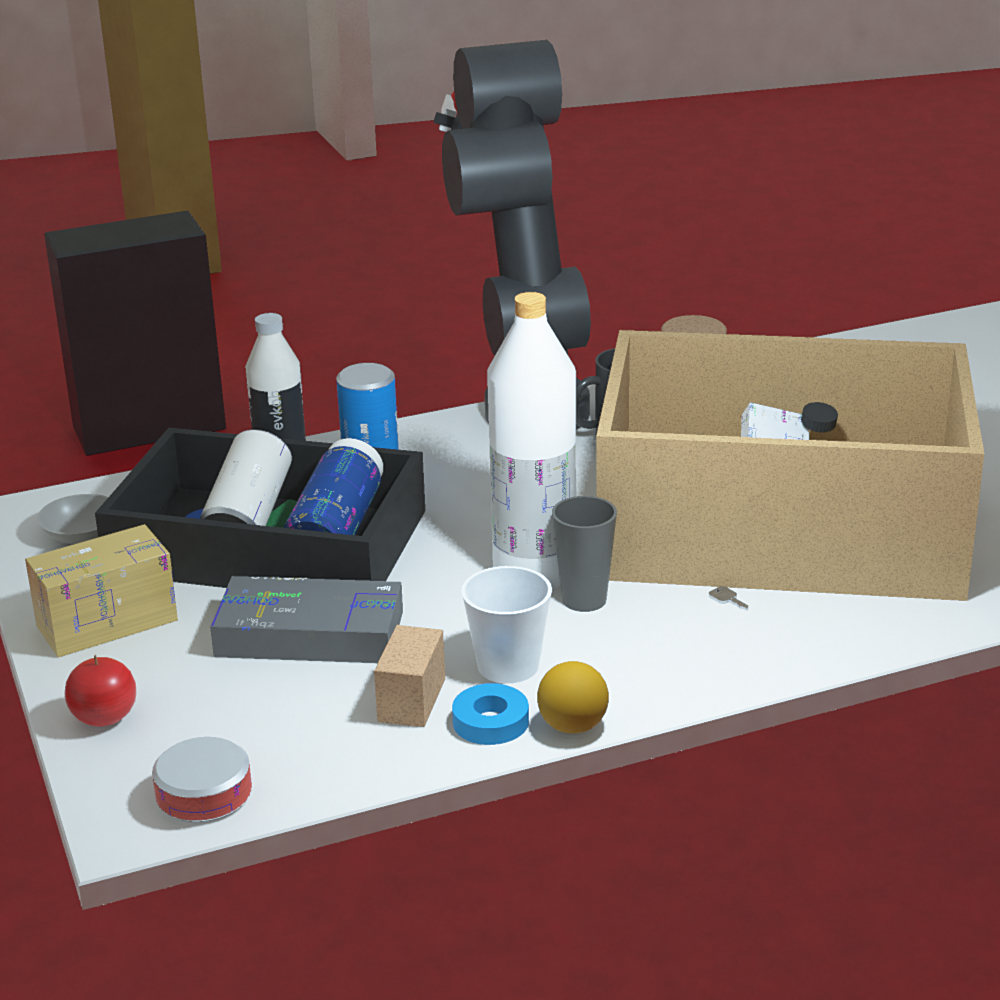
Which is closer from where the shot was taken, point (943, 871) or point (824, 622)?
point (824, 622)

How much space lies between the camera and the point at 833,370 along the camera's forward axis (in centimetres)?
208.2

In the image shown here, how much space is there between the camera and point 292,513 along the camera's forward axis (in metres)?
1.946

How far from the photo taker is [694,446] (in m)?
1.875

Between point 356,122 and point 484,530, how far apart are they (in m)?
3.114

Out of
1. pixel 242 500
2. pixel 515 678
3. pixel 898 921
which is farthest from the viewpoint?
pixel 898 921

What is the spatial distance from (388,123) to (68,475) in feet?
6.920

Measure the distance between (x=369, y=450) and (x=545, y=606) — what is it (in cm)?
35.0

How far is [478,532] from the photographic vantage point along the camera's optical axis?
206.1cm

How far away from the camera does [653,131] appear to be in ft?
16.992

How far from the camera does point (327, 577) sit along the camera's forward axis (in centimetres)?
193.3

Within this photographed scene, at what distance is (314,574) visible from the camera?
6.349 feet

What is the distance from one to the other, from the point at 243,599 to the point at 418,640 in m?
0.214

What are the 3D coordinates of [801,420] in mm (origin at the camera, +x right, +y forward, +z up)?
(331, 2062, 87)

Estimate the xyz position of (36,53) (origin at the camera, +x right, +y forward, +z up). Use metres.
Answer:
(-1.230, 4.983, 1.184)

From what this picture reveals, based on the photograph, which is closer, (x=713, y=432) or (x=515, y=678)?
(x=515, y=678)

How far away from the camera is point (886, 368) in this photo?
6.797ft
